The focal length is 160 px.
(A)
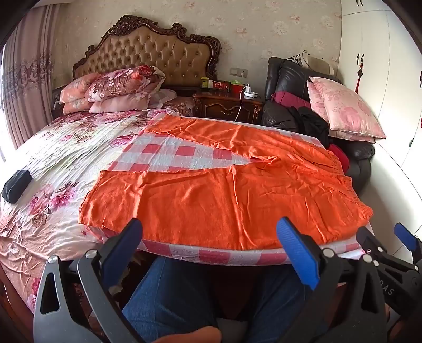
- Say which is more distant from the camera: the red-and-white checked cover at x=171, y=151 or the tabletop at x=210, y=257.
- the red-and-white checked cover
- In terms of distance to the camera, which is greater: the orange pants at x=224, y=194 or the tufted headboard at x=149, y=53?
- the tufted headboard
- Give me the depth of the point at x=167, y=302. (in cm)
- approximately 23.0 cm
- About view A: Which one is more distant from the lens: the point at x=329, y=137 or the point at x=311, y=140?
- the point at x=329, y=137
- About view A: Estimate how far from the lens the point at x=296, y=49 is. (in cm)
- approximately 111.6 cm
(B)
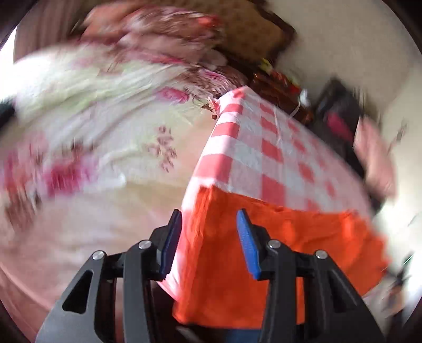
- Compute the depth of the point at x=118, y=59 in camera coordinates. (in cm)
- approximately 62.6 cm
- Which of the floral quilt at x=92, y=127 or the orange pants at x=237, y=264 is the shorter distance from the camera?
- the orange pants
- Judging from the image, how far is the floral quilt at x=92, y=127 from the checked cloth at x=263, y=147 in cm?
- approximately 43.6 cm
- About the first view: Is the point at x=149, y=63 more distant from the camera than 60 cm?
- yes
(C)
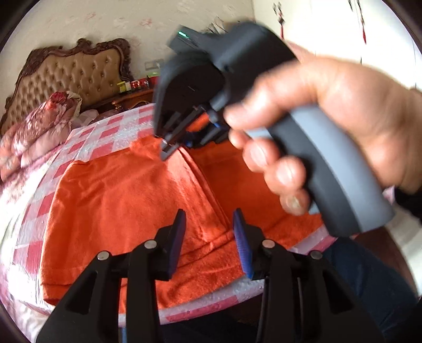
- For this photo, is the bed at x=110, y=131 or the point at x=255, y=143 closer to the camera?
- the point at x=255, y=143
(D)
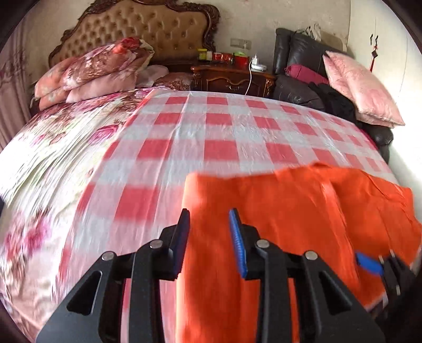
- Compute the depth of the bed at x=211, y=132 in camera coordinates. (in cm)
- approximately 31.1 cm
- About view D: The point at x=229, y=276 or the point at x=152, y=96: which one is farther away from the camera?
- the point at x=152, y=96
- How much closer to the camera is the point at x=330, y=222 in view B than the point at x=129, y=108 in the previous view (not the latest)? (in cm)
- 73.2 cm
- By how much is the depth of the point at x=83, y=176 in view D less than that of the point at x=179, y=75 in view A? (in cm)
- 106.0 cm
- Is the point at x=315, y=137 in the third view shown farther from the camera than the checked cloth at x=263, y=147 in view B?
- no
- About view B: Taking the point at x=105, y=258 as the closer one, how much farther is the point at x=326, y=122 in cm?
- approximately 89.5 cm
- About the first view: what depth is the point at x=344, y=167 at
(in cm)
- approximately 70.6 cm
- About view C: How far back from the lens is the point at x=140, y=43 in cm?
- approximately 102.7 cm
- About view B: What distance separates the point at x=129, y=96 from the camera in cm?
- approximately 46.1 cm
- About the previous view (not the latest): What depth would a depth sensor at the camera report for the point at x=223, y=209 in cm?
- approximately 13.8 cm
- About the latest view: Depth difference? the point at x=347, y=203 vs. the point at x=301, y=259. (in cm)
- approximately 12.8 cm
